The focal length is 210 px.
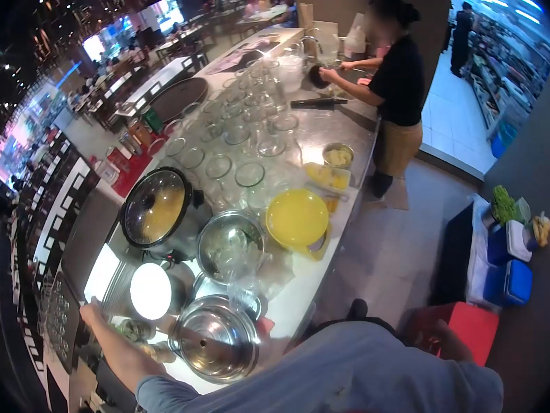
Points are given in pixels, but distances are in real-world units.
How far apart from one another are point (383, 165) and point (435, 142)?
1.188 m

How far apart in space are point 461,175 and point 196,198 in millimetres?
2557

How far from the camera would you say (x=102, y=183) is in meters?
0.710

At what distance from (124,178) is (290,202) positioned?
0.658m

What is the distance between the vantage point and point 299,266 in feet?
2.210

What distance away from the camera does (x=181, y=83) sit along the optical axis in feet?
3.544

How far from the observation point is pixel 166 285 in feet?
1.926

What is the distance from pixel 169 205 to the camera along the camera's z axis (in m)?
0.711

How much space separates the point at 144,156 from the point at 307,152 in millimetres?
710

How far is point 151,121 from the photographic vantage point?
69.6cm

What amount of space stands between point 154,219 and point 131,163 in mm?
277

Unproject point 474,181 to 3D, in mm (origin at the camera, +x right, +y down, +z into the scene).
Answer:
(2263, -275, 1578)

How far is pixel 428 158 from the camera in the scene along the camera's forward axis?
1.794 metres

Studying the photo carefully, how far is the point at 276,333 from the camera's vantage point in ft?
1.920

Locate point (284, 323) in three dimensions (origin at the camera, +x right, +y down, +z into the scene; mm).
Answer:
(27, 369, 597)

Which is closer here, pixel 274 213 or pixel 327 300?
pixel 274 213

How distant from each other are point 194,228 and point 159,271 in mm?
198

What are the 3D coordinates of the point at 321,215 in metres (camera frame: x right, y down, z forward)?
(0.124, 0.024, 0.559)

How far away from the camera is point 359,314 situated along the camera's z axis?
4.054 feet
